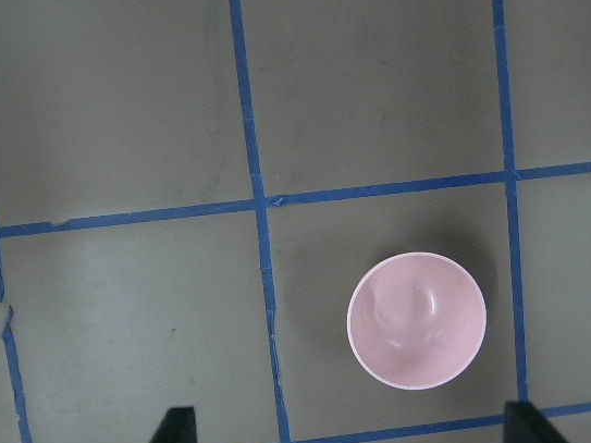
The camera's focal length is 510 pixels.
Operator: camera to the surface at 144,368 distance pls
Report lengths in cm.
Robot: 47.2
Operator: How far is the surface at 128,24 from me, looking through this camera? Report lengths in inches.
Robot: 17.7
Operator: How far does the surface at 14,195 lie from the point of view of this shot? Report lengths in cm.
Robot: 45.7
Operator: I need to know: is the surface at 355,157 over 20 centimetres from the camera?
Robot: Yes
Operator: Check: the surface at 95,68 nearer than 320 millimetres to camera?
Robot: No
